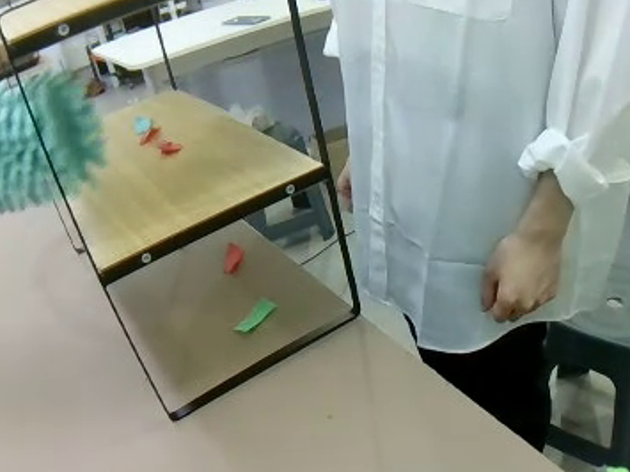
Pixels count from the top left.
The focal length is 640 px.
Query: Find the distance between the surface at <313, 449> and the camera. Roughly is fine.
Result: About 19 inches.
Query: The shelf at <183, 169>: more than 10 inches from the lens or not? Return a boolean.
Result: True
Query: Out of the surface at <34, 458> and the surface at <173, 338>, which is closer in?
Result: The surface at <34, 458>.
Query: Determine whether the surface at <105, 7> is positioned at a distance of less than 8 inches from the camera. Return a boolean.
Result: False
Query: Of the surface at <467, 293> and the surface at <75, 148>, which sits deeper in the scene?
Result: The surface at <467, 293>.
Query: what depth is the surface at <385, 71> at
Roughly is fine.
Result: About 28 inches.
